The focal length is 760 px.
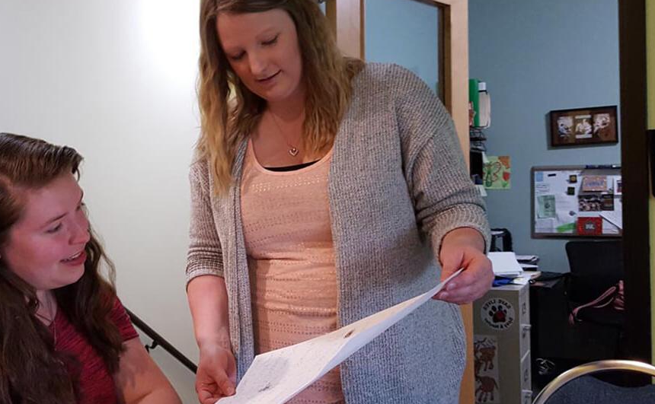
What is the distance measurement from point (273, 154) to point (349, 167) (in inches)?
7.2

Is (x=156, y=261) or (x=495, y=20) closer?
(x=156, y=261)

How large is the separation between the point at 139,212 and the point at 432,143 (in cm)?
272

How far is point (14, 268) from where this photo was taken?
1.16 m

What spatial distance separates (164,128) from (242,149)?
2724 millimetres

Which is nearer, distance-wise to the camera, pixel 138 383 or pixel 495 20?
pixel 138 383

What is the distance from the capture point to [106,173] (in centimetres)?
355

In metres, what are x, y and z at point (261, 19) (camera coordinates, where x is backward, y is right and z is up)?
(-1.33, -0.12, 0.32)

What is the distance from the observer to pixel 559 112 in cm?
531

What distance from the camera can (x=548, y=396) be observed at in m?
1.40

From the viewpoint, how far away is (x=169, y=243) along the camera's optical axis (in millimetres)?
4087

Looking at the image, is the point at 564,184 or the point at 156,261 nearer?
the point at 156,261

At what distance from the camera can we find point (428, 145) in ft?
4.37

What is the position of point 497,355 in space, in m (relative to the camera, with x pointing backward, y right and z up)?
(-3.62, 0.78, -0.71)

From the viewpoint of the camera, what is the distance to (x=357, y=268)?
130 cm

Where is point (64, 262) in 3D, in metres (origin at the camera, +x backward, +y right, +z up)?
(-1.18, -0.42, -0.10)

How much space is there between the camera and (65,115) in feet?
10.7

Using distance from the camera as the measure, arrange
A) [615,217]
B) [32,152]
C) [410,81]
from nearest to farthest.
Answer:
[32,152]
[410,81]
[615,217]

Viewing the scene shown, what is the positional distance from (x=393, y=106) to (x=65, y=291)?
651 mm

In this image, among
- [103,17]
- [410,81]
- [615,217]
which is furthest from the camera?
[615,217]

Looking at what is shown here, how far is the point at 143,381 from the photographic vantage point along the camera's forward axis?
4.25 feet

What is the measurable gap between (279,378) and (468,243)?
1.42ft

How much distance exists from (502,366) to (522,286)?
38 cm
